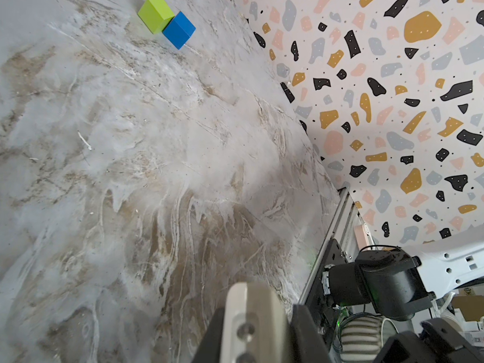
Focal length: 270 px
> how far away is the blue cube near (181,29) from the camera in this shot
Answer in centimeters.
About 38.4 centimeters
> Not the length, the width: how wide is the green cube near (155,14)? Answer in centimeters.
About 3.9 centimeters
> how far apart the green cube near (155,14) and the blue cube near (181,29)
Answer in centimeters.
About 3.8 centimeters
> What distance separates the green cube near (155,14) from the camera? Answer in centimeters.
About 35.8 centimeters
